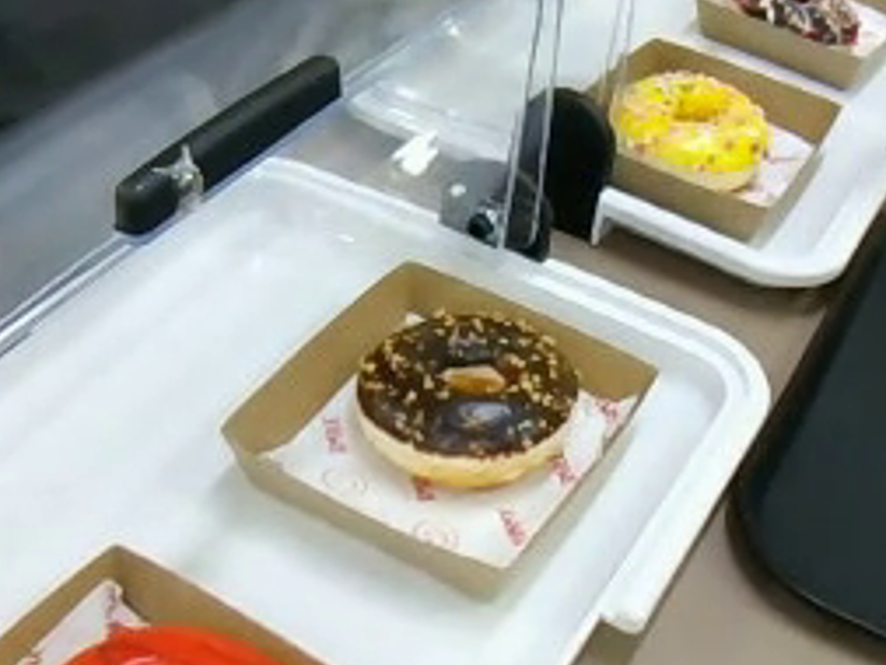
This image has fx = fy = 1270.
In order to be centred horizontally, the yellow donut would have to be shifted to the left.
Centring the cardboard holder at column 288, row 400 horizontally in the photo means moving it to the right.
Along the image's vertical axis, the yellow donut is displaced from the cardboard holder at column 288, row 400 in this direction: up.
